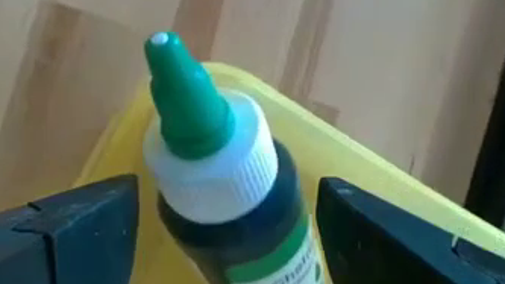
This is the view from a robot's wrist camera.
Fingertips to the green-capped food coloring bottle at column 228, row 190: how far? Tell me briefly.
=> I'd put it at 0.5 inches.
